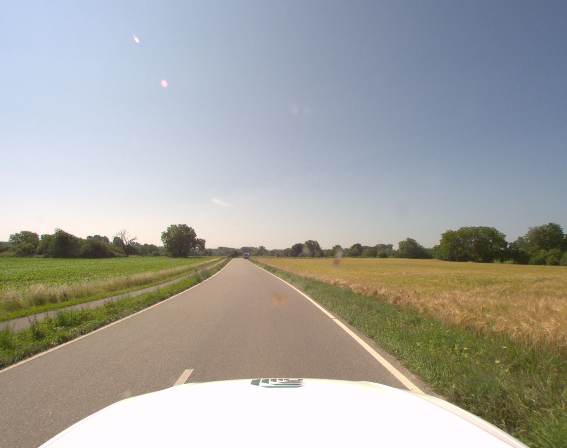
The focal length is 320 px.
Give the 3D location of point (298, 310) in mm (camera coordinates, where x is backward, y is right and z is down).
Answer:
(-9617, 445, 2574)

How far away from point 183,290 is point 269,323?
9.87 m

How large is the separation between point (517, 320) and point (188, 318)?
7.38 metres

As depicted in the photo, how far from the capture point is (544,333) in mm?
4876

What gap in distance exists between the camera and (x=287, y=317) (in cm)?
838

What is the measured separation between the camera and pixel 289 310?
9.59 metres

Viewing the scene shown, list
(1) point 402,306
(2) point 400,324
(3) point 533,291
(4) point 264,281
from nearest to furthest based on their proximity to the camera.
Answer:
1. (2) point 400,324
2. (1) point 402,306
3. (3) point 533,291
4. (4) point 264,281

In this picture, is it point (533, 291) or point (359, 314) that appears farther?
point (533, 291)

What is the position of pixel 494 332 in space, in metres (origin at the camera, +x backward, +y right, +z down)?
(-5.72, 3.73, 1.91)

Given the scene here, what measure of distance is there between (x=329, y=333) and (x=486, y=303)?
402 cm

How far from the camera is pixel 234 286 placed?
1810 cm

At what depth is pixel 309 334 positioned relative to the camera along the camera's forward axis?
6371 mm

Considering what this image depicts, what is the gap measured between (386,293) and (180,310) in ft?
22.6

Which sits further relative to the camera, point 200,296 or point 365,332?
point 200,296

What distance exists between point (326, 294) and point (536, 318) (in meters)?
7.09

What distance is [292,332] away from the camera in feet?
22.0

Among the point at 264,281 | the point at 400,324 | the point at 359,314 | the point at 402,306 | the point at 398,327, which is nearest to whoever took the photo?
the point at 398,327

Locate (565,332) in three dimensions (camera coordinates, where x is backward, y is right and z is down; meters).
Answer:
(-4.70, 4.07, 1.55)

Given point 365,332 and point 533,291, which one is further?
point 533,291

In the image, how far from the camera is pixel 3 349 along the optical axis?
5422mm

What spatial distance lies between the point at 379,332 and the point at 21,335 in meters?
7.28

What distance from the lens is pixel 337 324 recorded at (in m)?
7.29

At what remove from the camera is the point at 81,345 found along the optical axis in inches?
237
